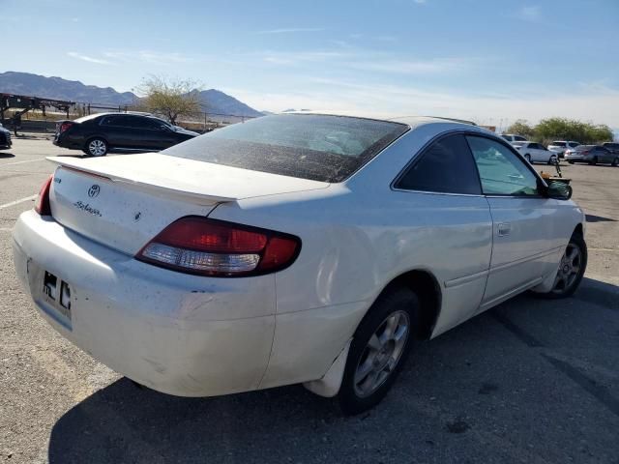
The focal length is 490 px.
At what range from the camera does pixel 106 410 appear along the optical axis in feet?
8.11

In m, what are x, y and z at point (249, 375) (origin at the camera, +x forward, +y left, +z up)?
(1.99, 0.24, -0.58)

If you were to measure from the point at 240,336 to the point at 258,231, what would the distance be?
1.34 ft

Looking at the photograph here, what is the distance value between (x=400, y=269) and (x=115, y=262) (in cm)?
131

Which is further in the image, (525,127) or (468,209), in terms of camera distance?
(525,127)

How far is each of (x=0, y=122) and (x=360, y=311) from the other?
28.4 metres

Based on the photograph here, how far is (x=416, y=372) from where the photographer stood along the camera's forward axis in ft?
10.1

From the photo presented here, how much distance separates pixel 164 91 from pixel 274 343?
4448 cm

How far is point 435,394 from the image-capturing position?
2.83m

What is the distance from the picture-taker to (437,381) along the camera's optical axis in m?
2.99

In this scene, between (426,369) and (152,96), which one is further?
(152,96)

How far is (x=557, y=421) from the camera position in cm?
265

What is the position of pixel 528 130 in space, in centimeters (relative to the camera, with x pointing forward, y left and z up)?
(6162, -2745, 1266)

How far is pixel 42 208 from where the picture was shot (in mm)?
2654

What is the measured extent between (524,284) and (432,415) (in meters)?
1.71

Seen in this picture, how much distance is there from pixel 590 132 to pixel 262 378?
69681 millimetres

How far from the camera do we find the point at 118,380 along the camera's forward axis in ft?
9.02

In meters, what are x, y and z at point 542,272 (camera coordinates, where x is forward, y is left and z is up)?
(4.08, -1.93, -0.33)

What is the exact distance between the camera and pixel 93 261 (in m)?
2.06

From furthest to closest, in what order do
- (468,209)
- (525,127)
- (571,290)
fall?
1. (525,127)
2. (571,290)
3. (468,209)

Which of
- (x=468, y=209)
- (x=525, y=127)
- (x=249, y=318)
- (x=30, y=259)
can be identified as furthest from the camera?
(x=525, y=127)

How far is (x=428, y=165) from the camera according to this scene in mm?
2820

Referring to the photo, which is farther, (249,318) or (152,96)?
(152,96)
